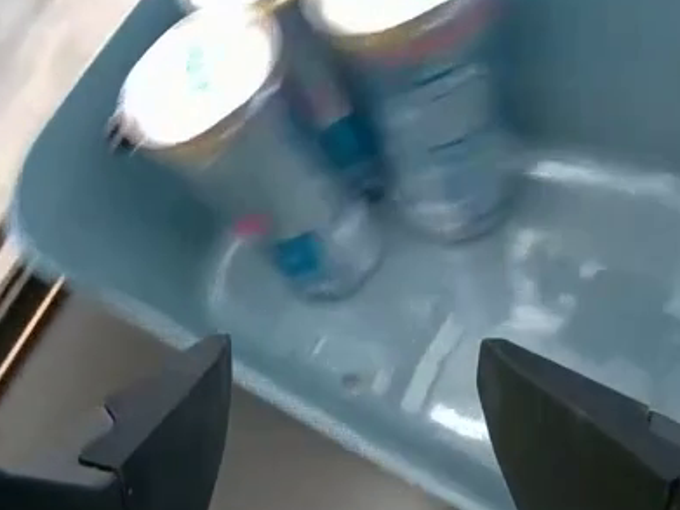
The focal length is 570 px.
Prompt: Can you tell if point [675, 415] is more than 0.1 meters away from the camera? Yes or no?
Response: yes

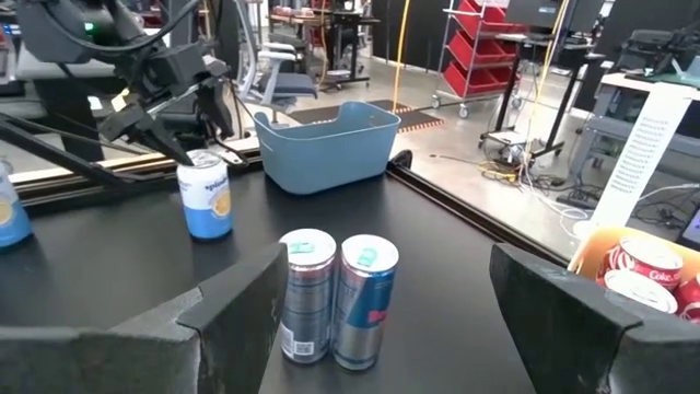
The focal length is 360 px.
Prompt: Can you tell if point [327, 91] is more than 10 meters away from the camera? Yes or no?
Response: no

